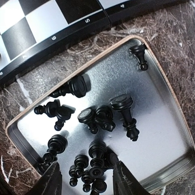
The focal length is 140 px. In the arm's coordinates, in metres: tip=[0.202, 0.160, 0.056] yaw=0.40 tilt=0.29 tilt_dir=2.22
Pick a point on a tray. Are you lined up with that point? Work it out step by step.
Tray: pixel (159, 122)
Going straight down, the gripper lands at: (90, 140)
Offset right in the picture ≈ 0.073 m
Offset up in the picture ≈ 0.019 m
Picture right, in the arm's axes = (cos(yaw), sin(yaw)) = (cos(0.40), sin(0.40)) = (0.921, 0.389)
Picture up, in the arm's axes = (-sin(yaw), cos(yaw)) = (-0.389, 0.921)
Move = offset right * picture right + offset up * picture up = 0.073 * (0.921, 0.389) + 0.019 * (-0.389, 0.921) = (0.060, 0.046) m
Target = tip + move = (0.202, 0.160) + (0.060, 0.046) = (0.262, 0.206) m
Length of the move = sqrt(0.060^2 + 0.046^2) = 0.076 m
Lined up (within 0.02 m)? 0.076 >= 0.02, so no
